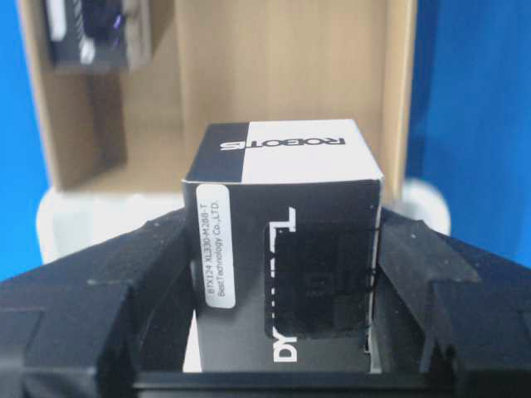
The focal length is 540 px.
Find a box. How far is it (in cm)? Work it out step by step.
Pixel: (283, 195)
Endpoints: (192, 245), (376, 245)
Size in the image = 376 - 192 = 184 px
Real size ≈ 4.4 cm
Distance = focal length × real size / size in the image = 540 × 4.4 / 184 = 12.9 cm
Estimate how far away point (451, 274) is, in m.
0.098
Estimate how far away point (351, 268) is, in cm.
12.9
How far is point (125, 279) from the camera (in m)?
0.095
